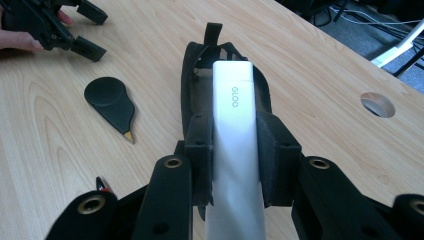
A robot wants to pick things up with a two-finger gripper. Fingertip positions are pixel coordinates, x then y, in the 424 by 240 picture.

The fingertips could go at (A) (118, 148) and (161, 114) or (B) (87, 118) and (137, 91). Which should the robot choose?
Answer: B

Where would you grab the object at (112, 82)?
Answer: [[95, 125], [138, 96]]

